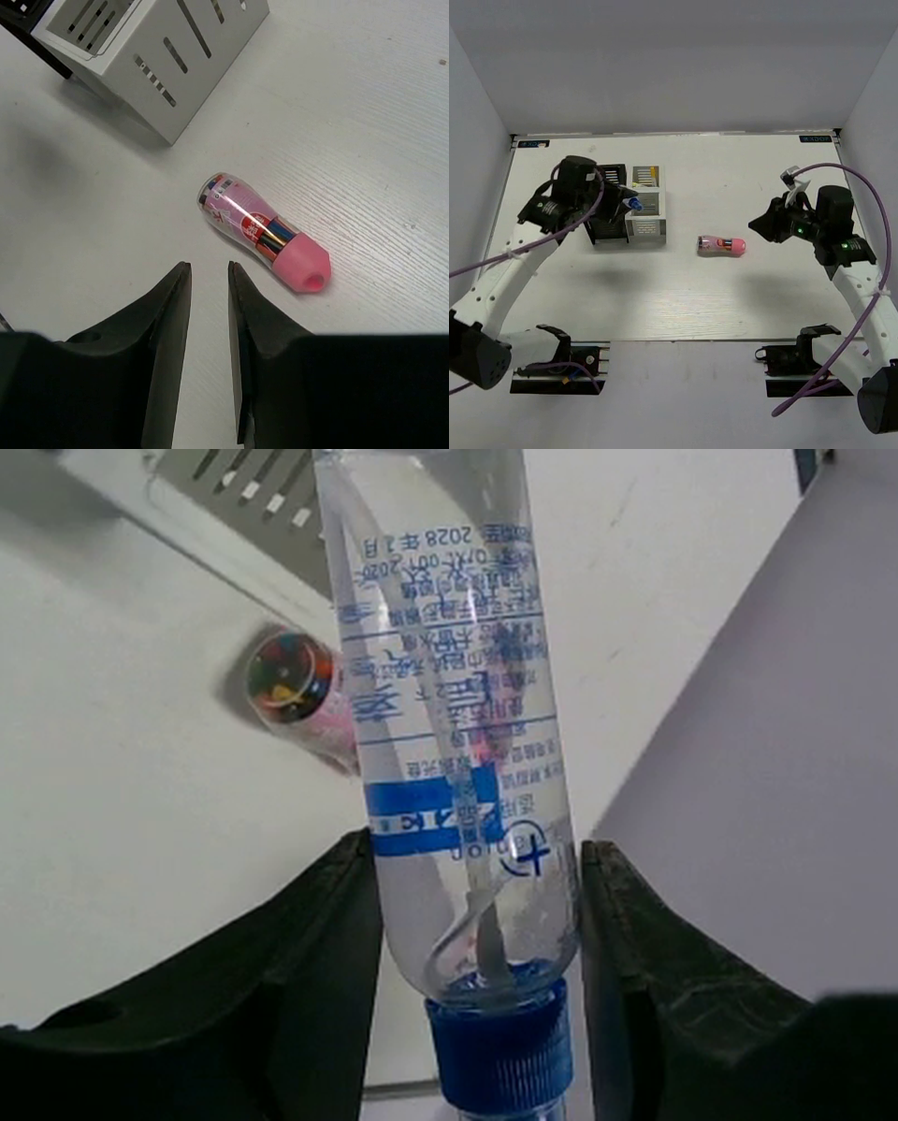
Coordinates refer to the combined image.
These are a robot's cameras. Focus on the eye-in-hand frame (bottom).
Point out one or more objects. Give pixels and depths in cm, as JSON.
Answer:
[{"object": "tube", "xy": [449, 683], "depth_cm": 12.6}, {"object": "blue cap", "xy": [497, 1095], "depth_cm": 13.6}]

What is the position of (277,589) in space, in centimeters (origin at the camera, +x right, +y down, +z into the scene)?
(-4.5, -5.2, 23.3)

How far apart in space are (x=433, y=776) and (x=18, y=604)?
10.03 inches

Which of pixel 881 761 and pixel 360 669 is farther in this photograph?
pixel 881 761

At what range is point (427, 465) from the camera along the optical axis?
122 millimetres

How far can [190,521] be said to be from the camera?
20.4 centimetres

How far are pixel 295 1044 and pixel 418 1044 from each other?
71.6 cm

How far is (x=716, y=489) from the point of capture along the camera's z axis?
2.206 feet

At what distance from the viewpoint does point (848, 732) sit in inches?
31.14

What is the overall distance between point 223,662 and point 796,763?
1.936ft

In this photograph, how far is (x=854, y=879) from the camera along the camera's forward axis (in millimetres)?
759

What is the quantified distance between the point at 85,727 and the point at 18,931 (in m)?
0.10

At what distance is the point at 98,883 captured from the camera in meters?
0.42

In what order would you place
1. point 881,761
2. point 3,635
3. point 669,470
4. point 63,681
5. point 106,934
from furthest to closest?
point 881,761, point 669,470, point 106,934, point 63,681, point 3,635

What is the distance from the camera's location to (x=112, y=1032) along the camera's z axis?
0.07m

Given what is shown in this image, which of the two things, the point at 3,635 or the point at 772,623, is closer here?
the point at 3,635

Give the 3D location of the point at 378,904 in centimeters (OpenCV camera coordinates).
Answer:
(-1.1, 1.8, 13.6)

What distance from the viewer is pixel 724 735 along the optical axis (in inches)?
33.19
